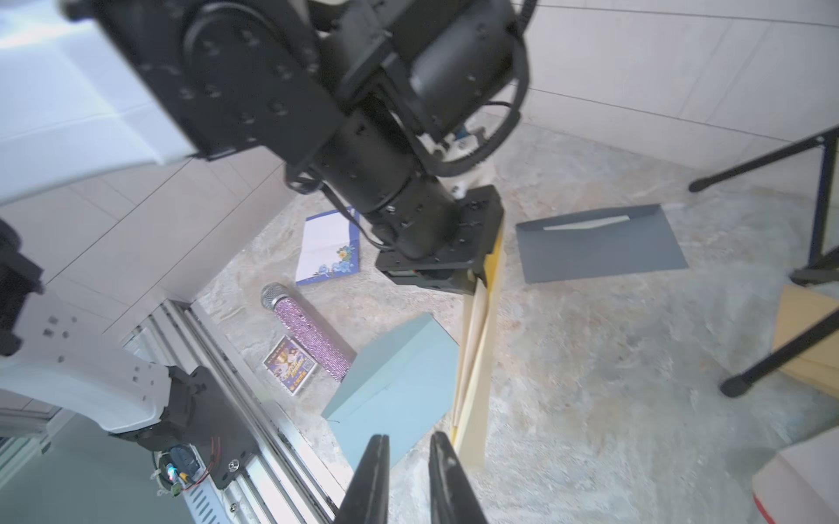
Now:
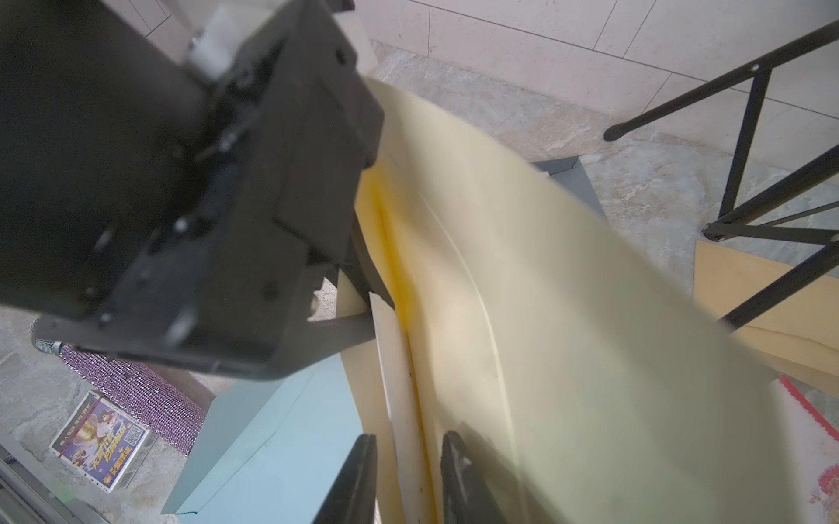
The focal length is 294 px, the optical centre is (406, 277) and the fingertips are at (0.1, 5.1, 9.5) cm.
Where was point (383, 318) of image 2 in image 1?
[479, 293]
